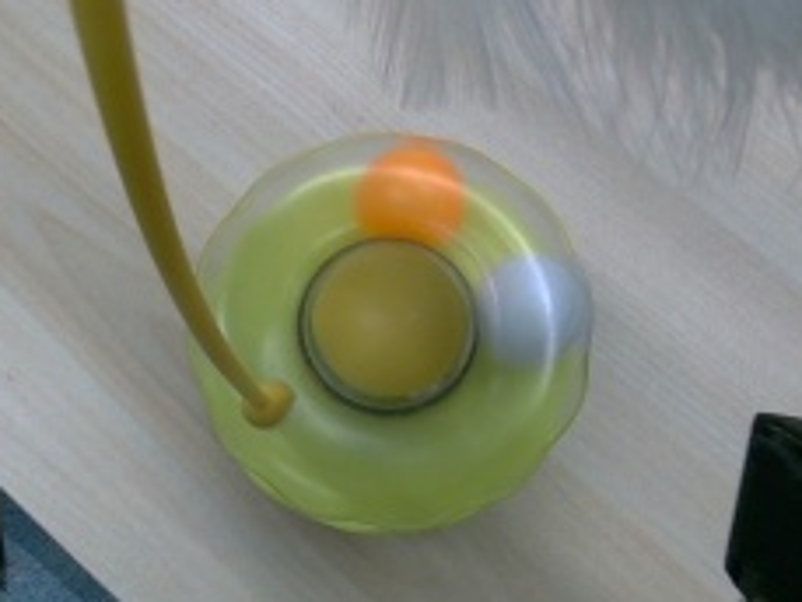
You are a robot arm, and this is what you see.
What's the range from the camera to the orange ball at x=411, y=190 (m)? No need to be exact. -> 0.16
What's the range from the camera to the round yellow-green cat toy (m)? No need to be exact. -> 0.16
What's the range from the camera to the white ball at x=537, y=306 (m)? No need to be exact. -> 0.16
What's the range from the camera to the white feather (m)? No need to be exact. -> 0.22
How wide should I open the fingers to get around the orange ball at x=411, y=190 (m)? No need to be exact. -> 0.02
